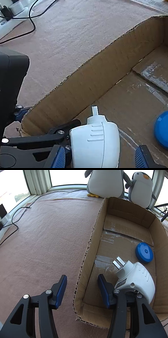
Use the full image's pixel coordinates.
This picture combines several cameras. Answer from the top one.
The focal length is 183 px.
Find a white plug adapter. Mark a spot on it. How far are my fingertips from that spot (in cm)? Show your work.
Where the fingertips would meet: pixel (100, 153), depth ≈ 12.9 cm
White plug adapter: pixel (96, 153), depth ≈ 16.0 cm
Ahead = object depth − fingertip depth = 16.0 − 12.9 = 3.1 cm
Right of the fingertips ≈ -0.4 cm
Down from the fingertips ≈ 0.9 cm
Distance = √(ahead² + right² + down²) = √(3.1² + (-0.4)² + 0.9²) = 3.3 cm
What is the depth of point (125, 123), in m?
0.231
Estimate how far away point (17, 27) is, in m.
0.446
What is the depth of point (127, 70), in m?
0.267
